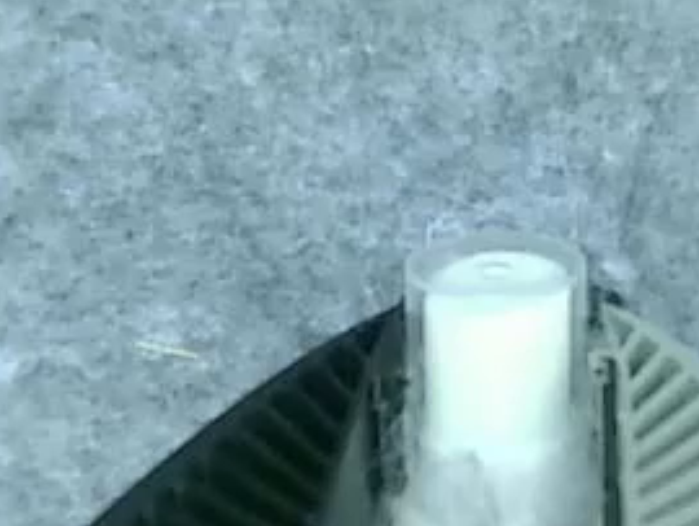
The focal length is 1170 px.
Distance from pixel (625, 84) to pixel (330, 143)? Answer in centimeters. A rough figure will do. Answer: 4 centimeters
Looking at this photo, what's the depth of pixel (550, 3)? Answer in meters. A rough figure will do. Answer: 0.16 meters
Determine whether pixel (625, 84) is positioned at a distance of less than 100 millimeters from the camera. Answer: nope
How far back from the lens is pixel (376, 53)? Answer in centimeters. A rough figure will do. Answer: 16 centimeters
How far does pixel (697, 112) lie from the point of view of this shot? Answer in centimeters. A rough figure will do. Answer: 16 centimeters
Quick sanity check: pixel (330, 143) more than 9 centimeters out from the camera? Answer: yep
